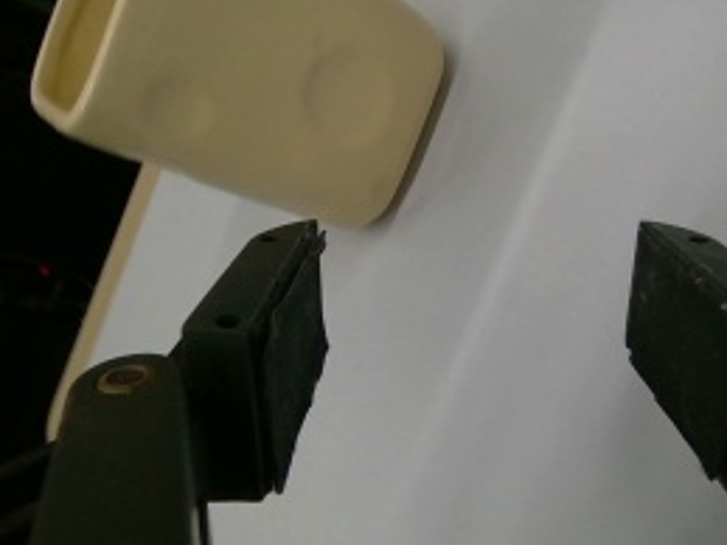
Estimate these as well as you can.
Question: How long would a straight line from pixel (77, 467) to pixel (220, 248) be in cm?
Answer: About 28.2 centimetres

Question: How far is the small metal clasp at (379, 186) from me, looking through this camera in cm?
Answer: No small metal clasp in this image

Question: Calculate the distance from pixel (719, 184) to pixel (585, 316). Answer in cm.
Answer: About 4.9 centimetres

